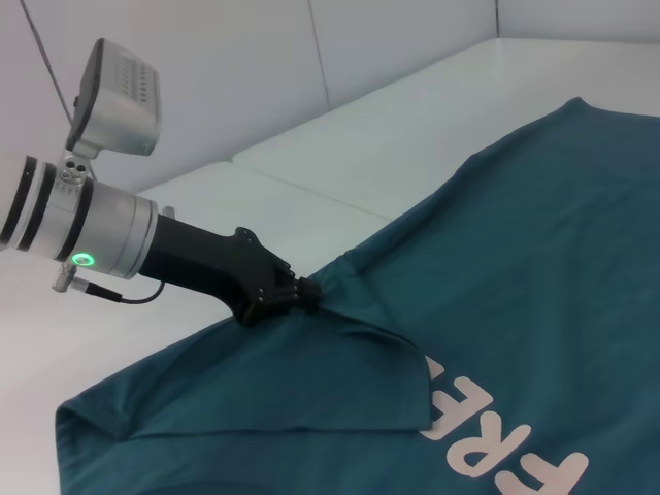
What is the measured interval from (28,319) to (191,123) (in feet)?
1.256

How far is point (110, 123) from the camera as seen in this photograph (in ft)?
1.235

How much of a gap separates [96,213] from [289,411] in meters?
0.179

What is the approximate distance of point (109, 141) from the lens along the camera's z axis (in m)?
0.387

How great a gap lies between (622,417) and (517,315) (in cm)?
11.5

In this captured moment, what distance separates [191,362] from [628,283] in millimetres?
335

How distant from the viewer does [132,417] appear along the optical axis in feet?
1.472

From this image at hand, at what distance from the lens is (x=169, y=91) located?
0.860 metres

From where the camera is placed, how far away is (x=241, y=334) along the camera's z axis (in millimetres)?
503

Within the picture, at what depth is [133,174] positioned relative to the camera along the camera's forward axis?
0.866 metres

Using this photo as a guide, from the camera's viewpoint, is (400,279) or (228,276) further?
(400,279)

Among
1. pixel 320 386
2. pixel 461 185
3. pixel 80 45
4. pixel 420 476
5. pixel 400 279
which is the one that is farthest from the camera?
pixel 80 45

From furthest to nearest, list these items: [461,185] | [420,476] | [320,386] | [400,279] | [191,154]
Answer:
[191,154], [461,185], [400,279], [320,386], [420,476]

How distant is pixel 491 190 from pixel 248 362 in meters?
0.318

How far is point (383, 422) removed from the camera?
39.7cm

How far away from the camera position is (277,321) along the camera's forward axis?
20.17 inches

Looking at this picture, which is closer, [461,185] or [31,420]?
[31,420]

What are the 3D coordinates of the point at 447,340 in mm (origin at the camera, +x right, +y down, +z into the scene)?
(81, 67, 455)

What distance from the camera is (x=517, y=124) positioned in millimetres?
792

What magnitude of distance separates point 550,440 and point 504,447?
0.025 m

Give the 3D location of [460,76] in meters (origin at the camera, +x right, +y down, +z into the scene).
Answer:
(0.202, -0.281, 1.023)

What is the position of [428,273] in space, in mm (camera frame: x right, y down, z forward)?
(79, 21, 535)
